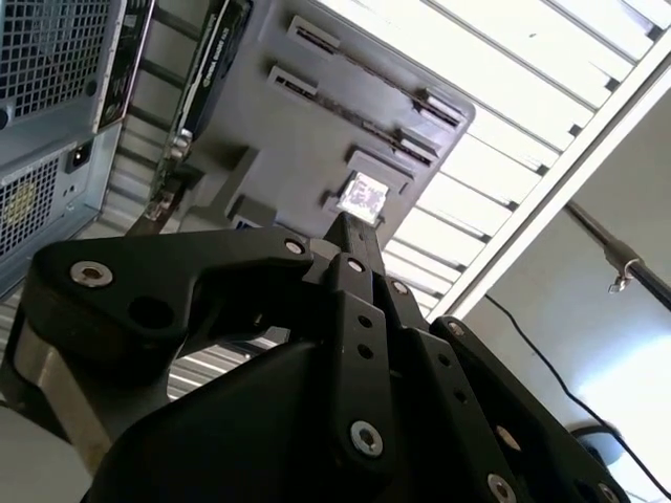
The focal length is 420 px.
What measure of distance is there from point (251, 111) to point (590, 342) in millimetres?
1679

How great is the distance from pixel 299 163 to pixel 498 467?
31.3 cm

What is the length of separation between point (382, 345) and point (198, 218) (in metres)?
0.176

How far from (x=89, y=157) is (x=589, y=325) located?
5.524 feet

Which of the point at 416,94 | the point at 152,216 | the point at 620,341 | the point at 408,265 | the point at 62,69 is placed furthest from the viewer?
the point at 620,341

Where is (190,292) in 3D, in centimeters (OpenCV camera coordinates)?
(-2.7, 0.8, 7.8)

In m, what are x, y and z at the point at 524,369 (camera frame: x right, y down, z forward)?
(0.751, 0.469, 1.626)

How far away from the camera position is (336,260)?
0.118 m

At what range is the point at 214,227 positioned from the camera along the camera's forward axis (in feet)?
0.781

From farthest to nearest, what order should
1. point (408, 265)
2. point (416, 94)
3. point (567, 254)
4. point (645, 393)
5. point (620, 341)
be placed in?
point (645, 393) → point (620, 341) → point (567, 254) → point (408, 265) → point (416, 94)

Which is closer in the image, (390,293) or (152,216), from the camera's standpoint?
(390,293)

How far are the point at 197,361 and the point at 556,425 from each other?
464 millimetres

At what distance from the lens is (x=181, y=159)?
29.0cm

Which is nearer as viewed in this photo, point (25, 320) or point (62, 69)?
point (25, 320)

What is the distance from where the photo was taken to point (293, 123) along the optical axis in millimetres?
336

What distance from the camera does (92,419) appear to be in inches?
2.42

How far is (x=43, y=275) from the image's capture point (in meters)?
0.065

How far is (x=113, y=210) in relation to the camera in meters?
0.391

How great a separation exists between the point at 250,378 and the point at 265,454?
0.015 m

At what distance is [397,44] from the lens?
0.311m

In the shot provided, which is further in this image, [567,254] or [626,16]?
[567,254]

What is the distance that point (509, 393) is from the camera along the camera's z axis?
0.096 m

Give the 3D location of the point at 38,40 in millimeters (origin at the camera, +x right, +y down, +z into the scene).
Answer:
(-141, -100, 195)
